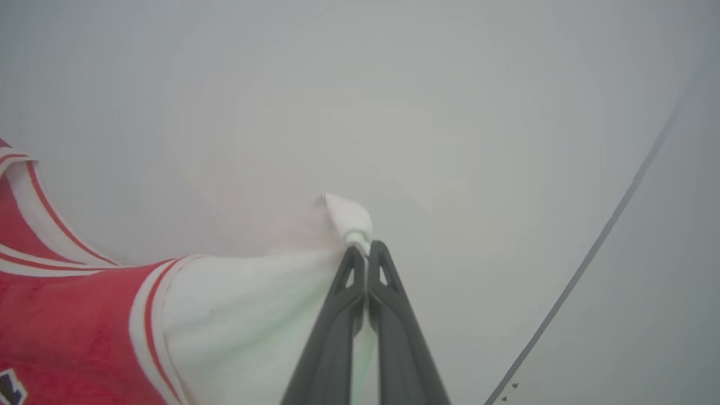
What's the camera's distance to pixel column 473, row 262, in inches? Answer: Pixel column 473, row 262 sits about 15.8 inches away.
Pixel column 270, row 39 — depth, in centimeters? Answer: Around 33.9 centimeters.
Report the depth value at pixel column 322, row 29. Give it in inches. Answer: That's 13.3 inches.
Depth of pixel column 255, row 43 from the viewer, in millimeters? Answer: I'd say 340 millimeters.
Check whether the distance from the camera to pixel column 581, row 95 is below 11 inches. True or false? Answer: False.
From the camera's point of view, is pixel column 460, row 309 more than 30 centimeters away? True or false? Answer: True.
